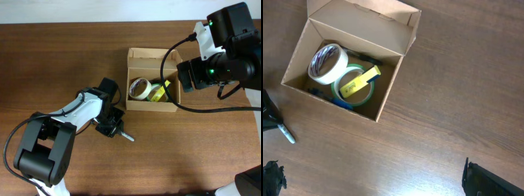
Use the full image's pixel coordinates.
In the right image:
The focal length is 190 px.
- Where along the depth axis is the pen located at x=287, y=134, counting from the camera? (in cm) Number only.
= 43.1
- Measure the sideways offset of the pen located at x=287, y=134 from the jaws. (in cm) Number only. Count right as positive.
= -20.0
